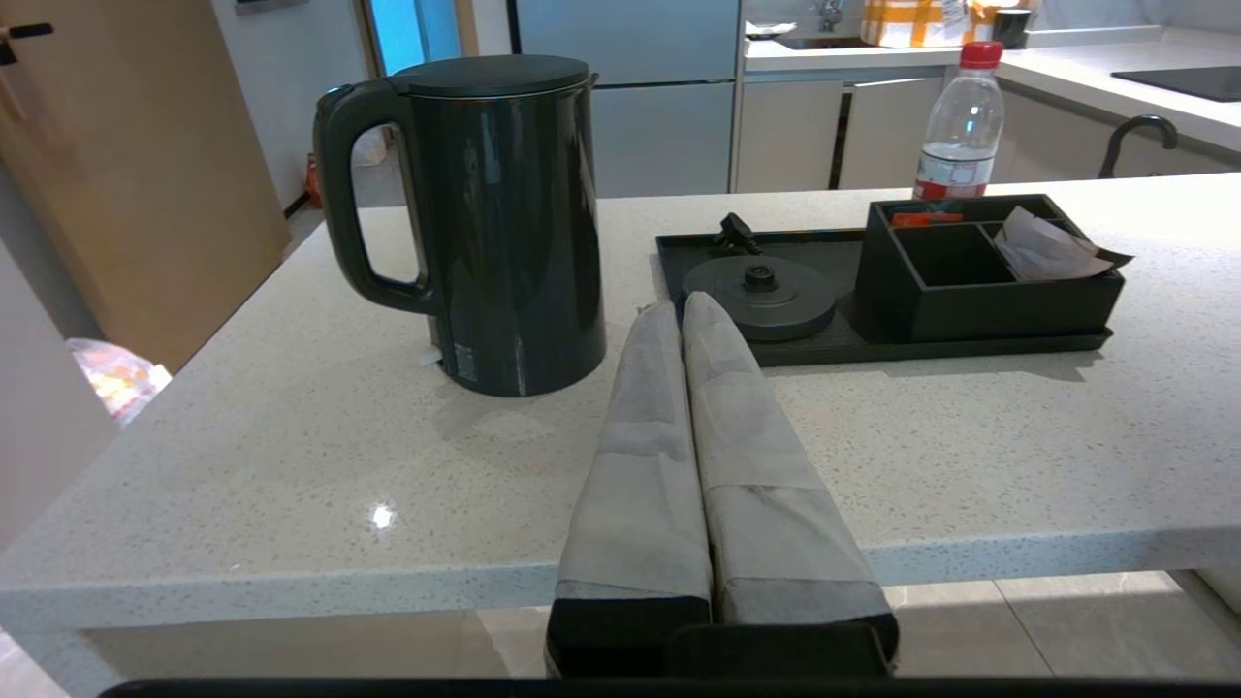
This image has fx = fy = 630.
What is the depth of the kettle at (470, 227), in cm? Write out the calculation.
Real size ~ 17.8 cm
Edge pixels: (329, 234), (596, 222)
Size in pixels = sqrt((596 - 329)**2 + (234 - 222)**2) = 267 px
Distance = focal length * real size / size in pixels = 630 * 17.8 / 267 = 42.0 cm
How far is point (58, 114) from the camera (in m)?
1.591
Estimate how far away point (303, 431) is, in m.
0.457
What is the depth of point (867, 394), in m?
0.485
